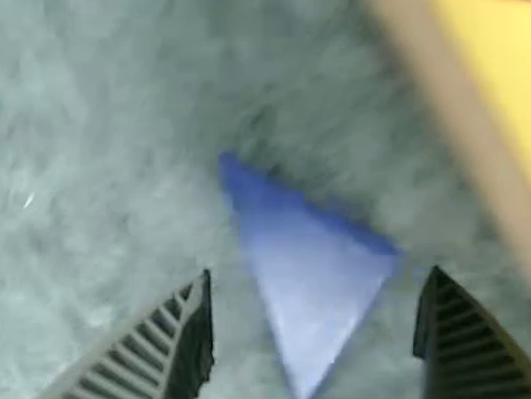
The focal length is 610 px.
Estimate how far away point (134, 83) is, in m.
0.141
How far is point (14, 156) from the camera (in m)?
0.147
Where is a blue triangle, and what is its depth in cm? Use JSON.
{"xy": [320, 266], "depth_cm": 14.5}
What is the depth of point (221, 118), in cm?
14.2
